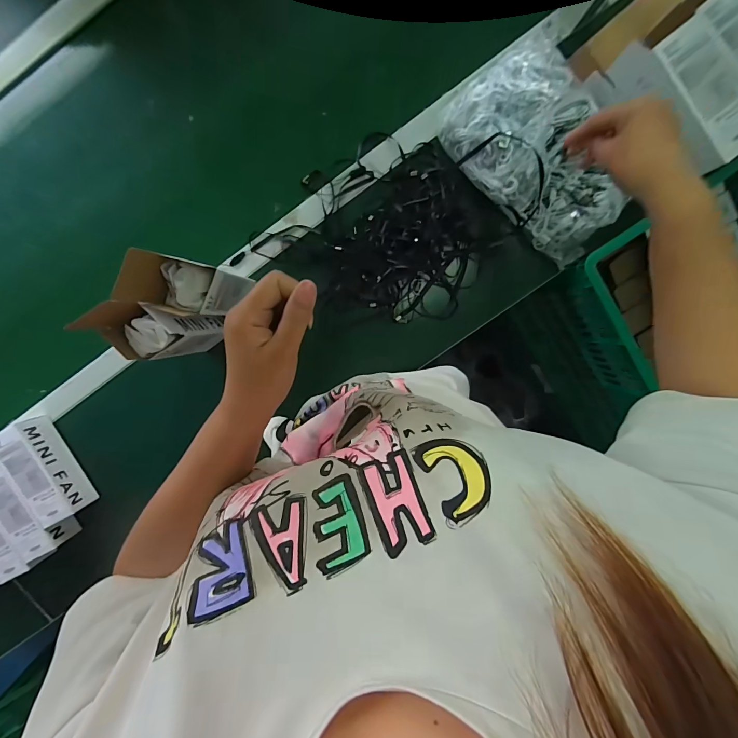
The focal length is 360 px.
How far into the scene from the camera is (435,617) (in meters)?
0.174

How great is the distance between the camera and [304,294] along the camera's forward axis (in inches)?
10.42

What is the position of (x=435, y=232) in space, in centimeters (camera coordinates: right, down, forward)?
(10.7, -21.8, 57.1)

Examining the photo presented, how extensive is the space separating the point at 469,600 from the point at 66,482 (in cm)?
73.0

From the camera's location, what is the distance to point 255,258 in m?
0.595

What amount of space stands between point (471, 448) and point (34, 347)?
1.394 m

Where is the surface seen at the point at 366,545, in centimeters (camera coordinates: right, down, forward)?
(-0.2, 10.2, 20.5)

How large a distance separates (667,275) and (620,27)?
1.369 ft

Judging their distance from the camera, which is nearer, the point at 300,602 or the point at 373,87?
the point at 300,602

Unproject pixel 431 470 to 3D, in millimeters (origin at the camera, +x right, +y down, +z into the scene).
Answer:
(36, 60, 208)

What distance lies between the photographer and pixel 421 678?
0.163 m

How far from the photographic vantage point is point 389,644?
17.6 centimetres

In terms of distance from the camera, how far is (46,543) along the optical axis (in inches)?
24.33

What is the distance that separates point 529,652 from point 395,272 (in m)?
0.526

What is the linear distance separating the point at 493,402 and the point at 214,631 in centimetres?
100.5

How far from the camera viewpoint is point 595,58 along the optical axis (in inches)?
20.02

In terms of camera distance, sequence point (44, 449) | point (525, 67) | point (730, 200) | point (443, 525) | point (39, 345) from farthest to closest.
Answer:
point (39, 345) → point (730, 200) → point (44, 449) → point (525, 67) → point (443, 525)

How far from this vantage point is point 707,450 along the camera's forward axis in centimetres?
23.3

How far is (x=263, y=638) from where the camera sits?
0.183 m

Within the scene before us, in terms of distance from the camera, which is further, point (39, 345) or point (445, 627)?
point (39, 345)

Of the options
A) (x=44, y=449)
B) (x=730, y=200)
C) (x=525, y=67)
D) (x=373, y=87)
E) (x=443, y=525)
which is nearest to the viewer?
(x=443, y=525)

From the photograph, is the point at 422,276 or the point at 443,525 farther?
the point at 422,276

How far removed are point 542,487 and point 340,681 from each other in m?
0.140
